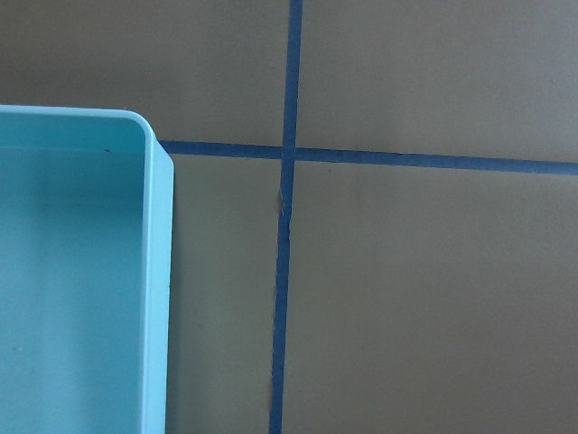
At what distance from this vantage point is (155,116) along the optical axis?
326 millimetres

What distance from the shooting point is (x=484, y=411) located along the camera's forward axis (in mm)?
348

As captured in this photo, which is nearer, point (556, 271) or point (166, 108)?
point (166, 108)

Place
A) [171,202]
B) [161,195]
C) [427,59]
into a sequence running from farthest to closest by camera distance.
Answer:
[427,59] > [171,202] > [161,195]

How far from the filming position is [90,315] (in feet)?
1.052

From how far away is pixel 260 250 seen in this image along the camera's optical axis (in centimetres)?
33.4

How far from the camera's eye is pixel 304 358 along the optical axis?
1.107ft

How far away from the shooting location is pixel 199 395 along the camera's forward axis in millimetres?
332

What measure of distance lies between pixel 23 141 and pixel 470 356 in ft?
1.264

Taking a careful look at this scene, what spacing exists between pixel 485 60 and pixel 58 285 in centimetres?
38.5

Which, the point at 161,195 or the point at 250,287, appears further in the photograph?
the point at 250,287

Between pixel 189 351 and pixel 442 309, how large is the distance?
208 mm

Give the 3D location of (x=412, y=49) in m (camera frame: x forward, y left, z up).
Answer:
(0.339, -0.099, 0.135)

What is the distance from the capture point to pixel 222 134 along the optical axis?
0.330 metres

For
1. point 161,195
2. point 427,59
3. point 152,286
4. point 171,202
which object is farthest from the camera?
point 427,59

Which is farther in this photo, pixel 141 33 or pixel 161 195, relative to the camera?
pixel 141 33

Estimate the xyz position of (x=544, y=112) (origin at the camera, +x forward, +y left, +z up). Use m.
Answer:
(0.348, -0.212, 0.086)

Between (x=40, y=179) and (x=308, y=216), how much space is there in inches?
8.19

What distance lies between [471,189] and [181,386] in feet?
0.930

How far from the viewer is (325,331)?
1.109 ft

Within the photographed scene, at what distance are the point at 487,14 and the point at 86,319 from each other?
403 millimetres

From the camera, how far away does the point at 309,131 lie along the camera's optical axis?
335 millimetres

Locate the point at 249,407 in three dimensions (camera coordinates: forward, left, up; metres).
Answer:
(0.335, 0.032, -0.154)
